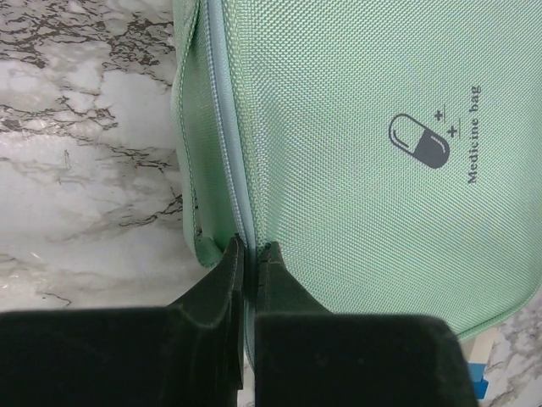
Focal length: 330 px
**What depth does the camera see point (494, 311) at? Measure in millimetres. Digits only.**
222

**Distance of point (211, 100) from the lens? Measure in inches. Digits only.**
5.1

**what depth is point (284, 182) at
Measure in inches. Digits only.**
5.7

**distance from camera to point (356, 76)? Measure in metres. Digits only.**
0.149

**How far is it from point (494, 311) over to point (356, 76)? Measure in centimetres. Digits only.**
18.6

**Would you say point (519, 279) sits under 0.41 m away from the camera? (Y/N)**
Y

